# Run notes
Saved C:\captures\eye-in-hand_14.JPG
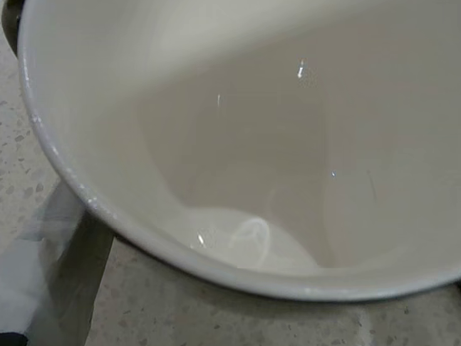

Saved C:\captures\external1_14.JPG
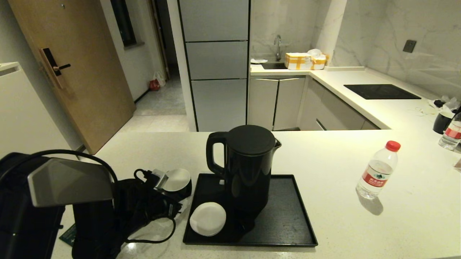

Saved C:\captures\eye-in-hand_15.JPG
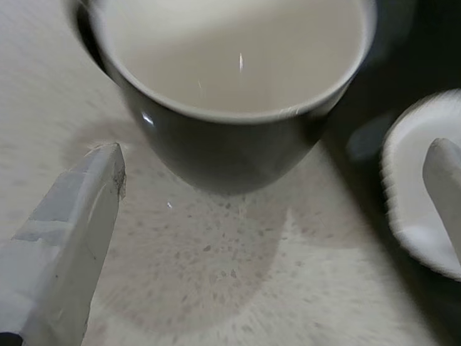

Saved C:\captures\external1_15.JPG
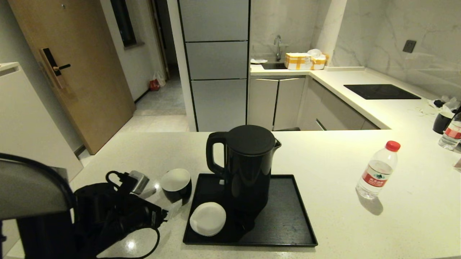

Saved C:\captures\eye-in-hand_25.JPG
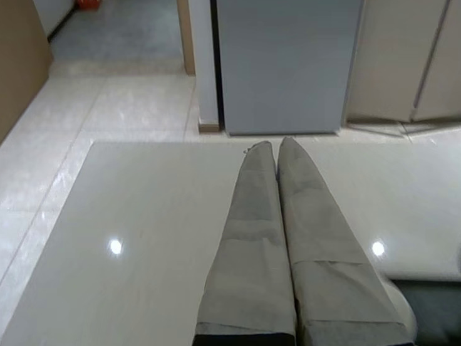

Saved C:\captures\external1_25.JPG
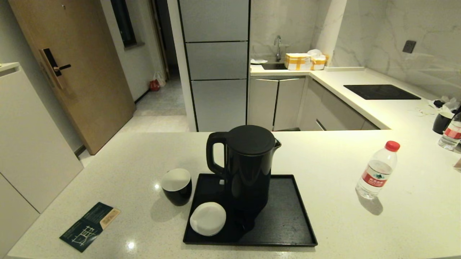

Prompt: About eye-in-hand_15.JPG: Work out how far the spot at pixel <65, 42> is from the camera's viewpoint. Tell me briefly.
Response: Roughly 26.9 cm.

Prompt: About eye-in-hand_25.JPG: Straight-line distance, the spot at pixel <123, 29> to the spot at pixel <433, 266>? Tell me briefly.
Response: ~327.9 cm

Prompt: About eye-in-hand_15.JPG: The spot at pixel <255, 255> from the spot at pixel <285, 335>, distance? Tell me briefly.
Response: ~4.1 cm

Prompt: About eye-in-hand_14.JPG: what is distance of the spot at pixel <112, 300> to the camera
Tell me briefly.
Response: Somewhere near 14.8 cm.

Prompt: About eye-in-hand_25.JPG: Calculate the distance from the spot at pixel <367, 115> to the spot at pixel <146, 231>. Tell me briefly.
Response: Somewhere around 172.9 cm.

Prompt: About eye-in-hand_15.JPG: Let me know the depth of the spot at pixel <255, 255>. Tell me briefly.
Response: The spot at pixel <255, 255> sits about 20.8 cm away.

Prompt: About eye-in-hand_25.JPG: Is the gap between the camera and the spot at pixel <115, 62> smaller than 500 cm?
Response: yes

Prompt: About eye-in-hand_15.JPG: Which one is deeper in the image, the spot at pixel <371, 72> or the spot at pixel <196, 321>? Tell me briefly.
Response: The spot at pixel <371, 72> is deeper.

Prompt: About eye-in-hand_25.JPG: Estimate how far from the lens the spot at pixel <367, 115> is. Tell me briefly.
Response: Maybe 209.0 cm.

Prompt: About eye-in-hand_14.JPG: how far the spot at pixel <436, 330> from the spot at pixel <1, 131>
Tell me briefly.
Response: I'd say 19.4 cm.

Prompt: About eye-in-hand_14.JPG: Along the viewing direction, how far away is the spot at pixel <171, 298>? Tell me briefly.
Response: About 14.8 cm.

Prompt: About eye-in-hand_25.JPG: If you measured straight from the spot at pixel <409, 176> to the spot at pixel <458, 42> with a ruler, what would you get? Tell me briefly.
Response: It's about 141.0 cm.

